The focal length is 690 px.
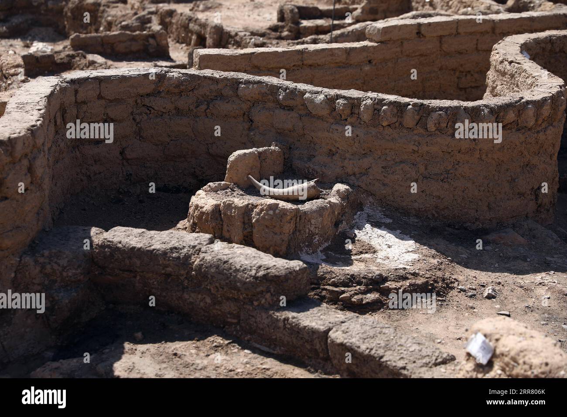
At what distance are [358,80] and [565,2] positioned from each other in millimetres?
5425

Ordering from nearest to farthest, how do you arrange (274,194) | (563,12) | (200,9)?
(274,194)
(563,12)
(200,9)

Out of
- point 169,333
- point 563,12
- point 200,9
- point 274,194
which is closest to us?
point 169,333

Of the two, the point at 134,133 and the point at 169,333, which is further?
the point at 134,133

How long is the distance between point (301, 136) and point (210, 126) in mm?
1052

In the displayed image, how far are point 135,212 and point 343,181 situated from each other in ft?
7.48

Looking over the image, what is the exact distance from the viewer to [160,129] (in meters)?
7.80

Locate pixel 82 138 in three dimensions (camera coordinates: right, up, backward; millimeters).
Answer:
(-2154, 746, -7422)

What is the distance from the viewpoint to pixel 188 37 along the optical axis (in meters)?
15.7

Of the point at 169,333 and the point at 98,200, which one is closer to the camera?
the point at 169,333

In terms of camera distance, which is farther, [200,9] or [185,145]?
[200,9]

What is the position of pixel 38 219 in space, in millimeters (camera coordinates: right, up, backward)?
(-2100, -91, -5922)

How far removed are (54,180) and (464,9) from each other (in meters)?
9.24

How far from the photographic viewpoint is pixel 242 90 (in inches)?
296

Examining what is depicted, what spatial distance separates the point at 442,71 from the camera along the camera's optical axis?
33.9 ft

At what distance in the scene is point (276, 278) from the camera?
5426 mm

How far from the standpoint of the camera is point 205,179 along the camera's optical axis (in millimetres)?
7938

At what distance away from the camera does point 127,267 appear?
19.3ft

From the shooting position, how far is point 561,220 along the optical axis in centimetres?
848

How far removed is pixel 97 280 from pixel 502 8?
32.0ft

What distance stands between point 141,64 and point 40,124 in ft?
25.7

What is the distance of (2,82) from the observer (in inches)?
518

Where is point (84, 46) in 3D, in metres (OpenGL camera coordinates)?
(-4.04, 3.29, -14.04)
